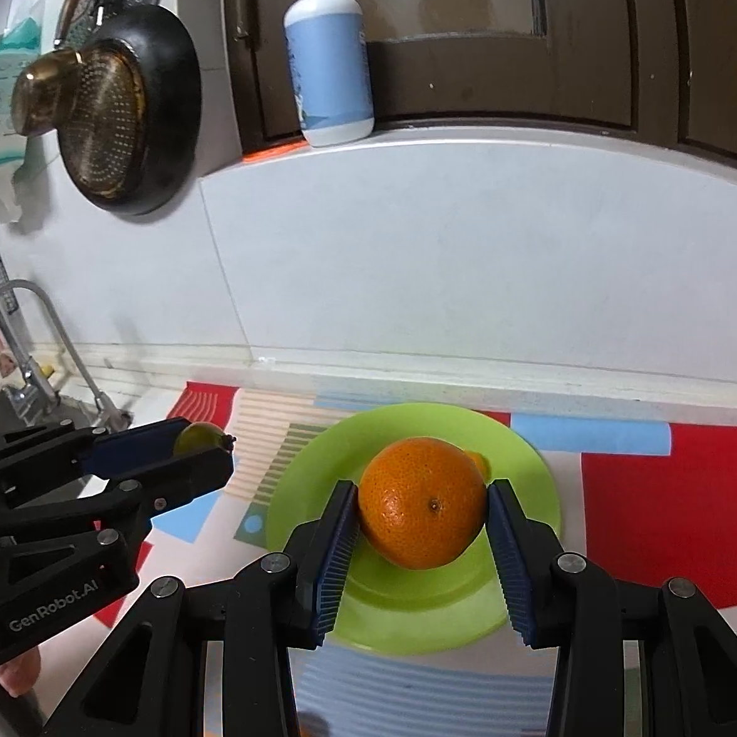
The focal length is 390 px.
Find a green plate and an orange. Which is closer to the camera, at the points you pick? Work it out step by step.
Green plate: at (393, 609), depth ~ 21.9 cm
Orange: at (421, 493), depth ~ 10.3 cm
Comparison: 10.3 < 21.9
Closer: orange
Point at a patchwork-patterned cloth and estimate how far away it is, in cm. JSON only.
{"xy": [721, 508], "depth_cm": 24.5}
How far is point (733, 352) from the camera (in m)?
0.264
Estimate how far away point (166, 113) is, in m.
0.193
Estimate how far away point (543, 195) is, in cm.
23.1
